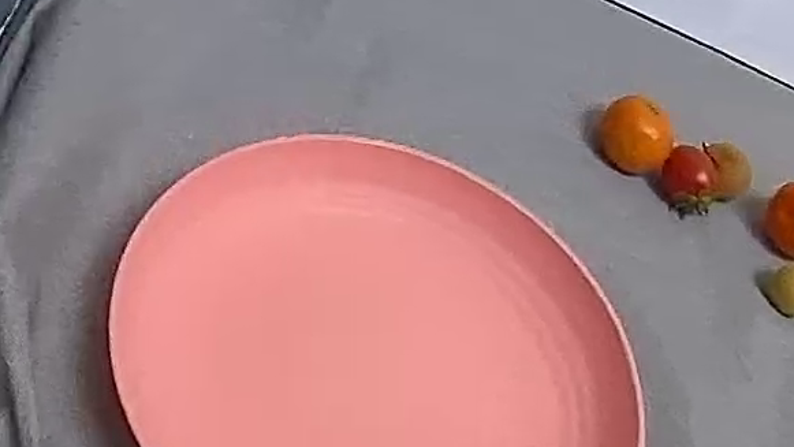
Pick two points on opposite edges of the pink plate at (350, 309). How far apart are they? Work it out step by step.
True size ≈ 20.3 cm
Edge pixels: (118, 272), (643, 434)
Size in pixels = √((643 − 118)² + (434 − 272)²) = 549 px
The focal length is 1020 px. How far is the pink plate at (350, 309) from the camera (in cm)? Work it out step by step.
Distance from the camera = focal length × true size ÷ size in pixels = 1020 × 20.3 ÷ 549 = 37.7 cm
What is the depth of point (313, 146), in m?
0.40
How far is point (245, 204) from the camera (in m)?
0.39
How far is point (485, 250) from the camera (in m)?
0.41
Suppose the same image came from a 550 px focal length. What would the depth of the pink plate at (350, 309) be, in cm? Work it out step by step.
Distance from the camera = focal length × true size ÷ size in pixels = 550 × 20.3 ÷ 549 = 20.3 cm
